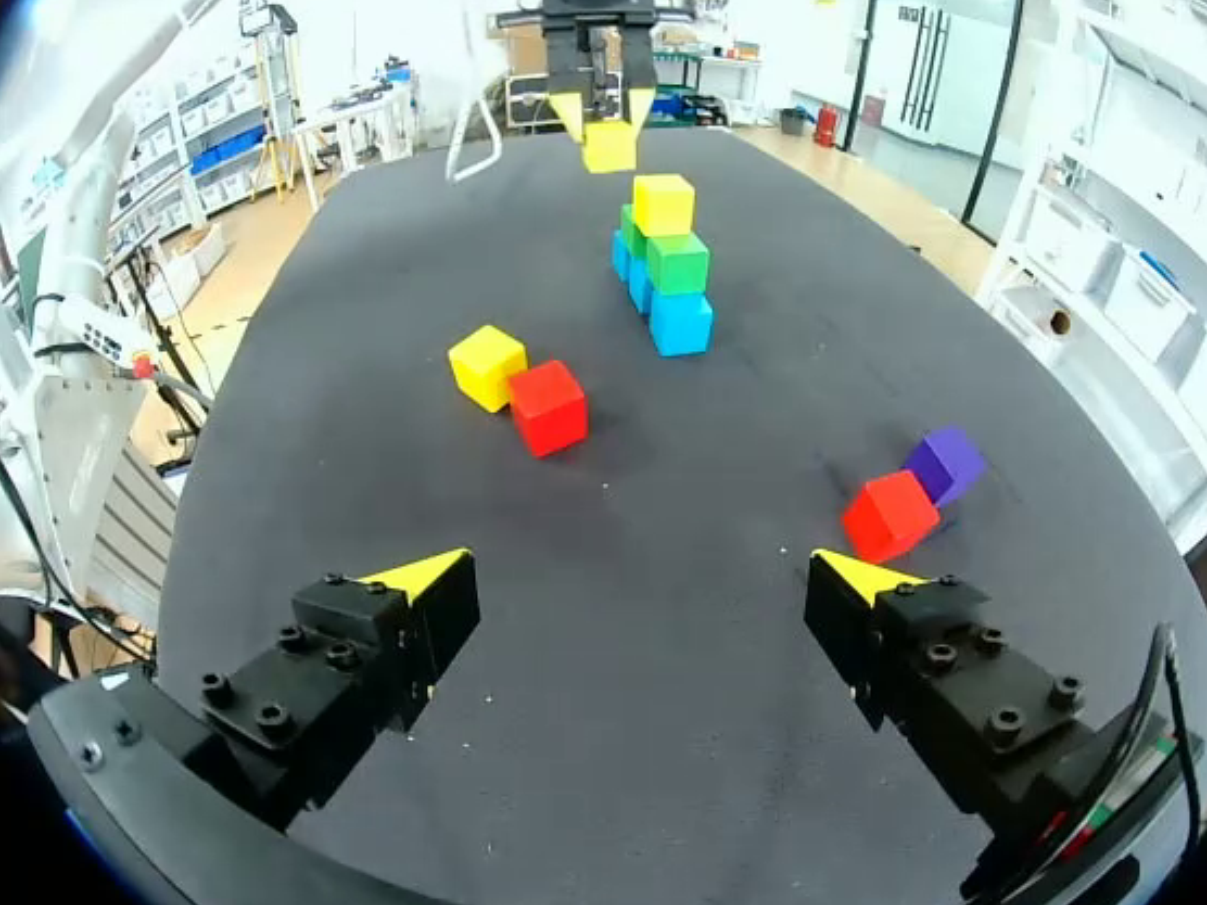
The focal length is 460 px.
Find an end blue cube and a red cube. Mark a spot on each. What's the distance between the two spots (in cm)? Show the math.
End blue cube: pixel (680, 320), depth ≈ 26.5 cm
Red cube: pixel (545, 396), depth ≈ 20.7 cm
Offset across the image ≈ 7.8 cm
Depth offset = 26.5 - 20.7 = 5.8 cm
Total distance = √(offset across the image² + depth offset²) = √(7.8² + 5.8²) = 9.7 cm
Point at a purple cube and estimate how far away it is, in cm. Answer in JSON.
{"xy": [945, 461], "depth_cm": 19.6}
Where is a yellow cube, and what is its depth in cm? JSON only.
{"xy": [667, 196], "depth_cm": 25.0}
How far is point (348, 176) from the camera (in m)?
0.542
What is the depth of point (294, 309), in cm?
29.5
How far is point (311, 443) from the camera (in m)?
0.207
